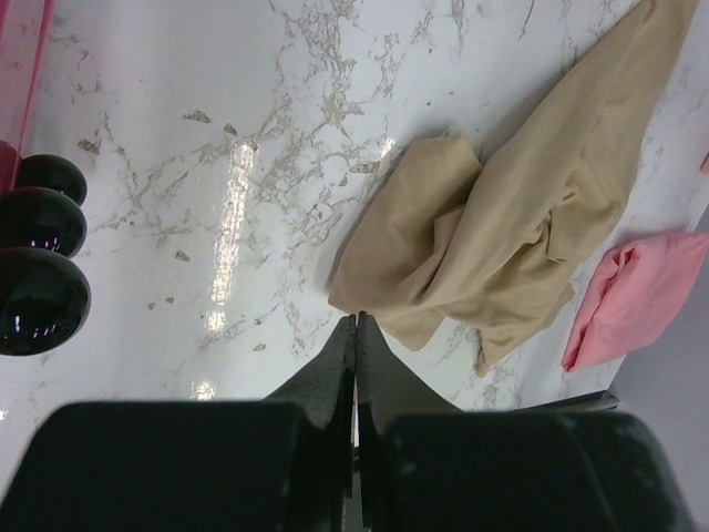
**For the log: distance between the tan t-shirt at (510, 233) and the pink t-shirt at (643, 293)?
(A) 0.379 metres (B) 0.253 metres**
(A)

**Any idea how far the point at (3, 241) is from the point at (326, 381)?
(A) 0.358 metres (B) 0.139 metres (C) 0.223 metres (D) 0.573 metres**
(B)

**Depth check: which is nearer the camera, the tan t-shirt at (510, 233) or the point at (326, 381)?
(A) the tan t-shirt at (510, 233) (B) the point at (326, 381)**
(B)

**How far is the pink t-shirt at (643, 293) from where the picture was taken?
(A) 0.430 metres (B) 0.302 metres (C) 0.614 metres**
(C)

